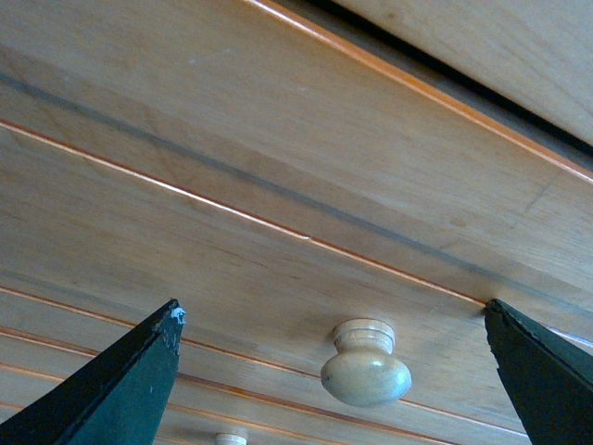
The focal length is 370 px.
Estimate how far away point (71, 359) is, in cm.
15.4
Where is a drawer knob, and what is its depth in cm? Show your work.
Location: (366, 374)
Opposite edges: (343, 322), (376, 404)
Apparent span = sqrt((376 - 343)^2 + (404 - 322)^2) = 88 px
True span ≈ 2.4 cm
Depth = focal length * true span / apparent span = 370 * 2.4 / 88 = 10.1 cm
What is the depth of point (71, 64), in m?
0.062
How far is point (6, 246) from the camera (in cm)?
10.0
